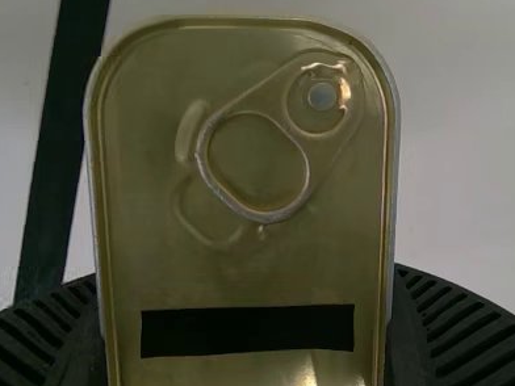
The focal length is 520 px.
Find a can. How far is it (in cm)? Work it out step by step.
Pixel: (242, 134)
Endpoints: (97, 267), (392, 267)
Apparent size = 392 - 97 = 295 px
Real size ~ 5.5 cm
Distance = focal length * real size / apparent size = 520 * 5.5 / 295 = 9.7 cm
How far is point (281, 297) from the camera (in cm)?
9.7
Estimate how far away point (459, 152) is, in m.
0.229
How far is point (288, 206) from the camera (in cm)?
9.5
